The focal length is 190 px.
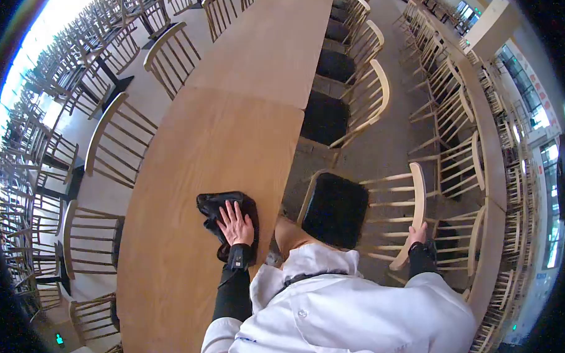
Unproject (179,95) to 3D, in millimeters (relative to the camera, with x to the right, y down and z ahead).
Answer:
(-597, -472, 922)

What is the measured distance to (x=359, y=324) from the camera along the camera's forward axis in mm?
172

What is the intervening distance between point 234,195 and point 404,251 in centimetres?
66.7

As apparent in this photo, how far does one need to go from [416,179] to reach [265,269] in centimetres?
66.8

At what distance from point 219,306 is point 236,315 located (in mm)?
48

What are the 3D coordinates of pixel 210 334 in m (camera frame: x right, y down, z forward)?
(-0.129, 0.281, 0.233)

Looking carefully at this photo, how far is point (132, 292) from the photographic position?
19.94 inches

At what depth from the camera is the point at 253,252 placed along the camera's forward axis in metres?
0.619

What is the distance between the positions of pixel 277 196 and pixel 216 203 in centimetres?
21.8

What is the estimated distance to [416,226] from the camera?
594 millimetres

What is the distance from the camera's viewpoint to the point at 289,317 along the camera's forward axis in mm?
230

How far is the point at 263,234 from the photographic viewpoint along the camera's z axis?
0.635 m

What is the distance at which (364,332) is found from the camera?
156 mm

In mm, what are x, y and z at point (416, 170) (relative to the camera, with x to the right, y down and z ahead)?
(550, -26, 647)

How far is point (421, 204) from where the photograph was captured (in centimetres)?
60.9

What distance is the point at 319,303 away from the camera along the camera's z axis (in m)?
0.241
